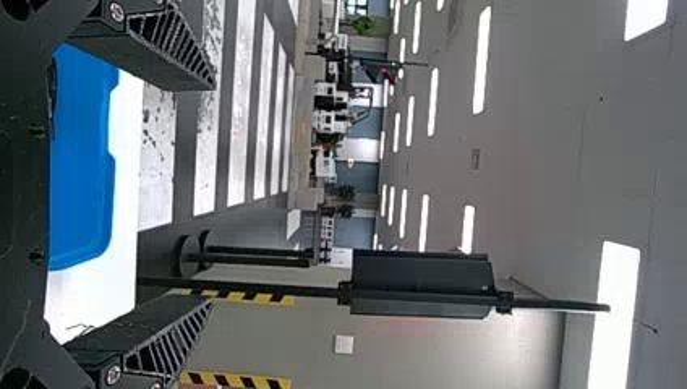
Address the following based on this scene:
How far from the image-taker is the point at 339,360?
7.996 ft

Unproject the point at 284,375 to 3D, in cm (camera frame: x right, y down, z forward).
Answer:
(-41.8, 127.8, 243.7)

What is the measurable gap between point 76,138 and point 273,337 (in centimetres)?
231.7

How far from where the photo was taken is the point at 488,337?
244.1 cm

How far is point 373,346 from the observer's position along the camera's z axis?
244.5 cm

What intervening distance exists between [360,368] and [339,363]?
0.151 meters

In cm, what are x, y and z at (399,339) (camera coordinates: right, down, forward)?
(38.6, 103.0, 244.6)

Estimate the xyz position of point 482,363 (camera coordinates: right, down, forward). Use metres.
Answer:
(0.966, 1.203, 2.442)

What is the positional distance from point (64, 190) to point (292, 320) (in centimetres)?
222.6

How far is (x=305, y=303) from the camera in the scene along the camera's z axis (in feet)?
8.027

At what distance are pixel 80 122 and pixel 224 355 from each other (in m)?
2.431

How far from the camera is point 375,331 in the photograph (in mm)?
2446

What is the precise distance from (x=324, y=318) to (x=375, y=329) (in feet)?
1.182

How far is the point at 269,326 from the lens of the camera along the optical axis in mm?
2442

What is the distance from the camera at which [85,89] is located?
1.312 ft

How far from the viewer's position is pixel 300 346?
244.0 cm

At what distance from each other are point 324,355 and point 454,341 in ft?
2.992

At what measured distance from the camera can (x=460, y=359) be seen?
2442 mm
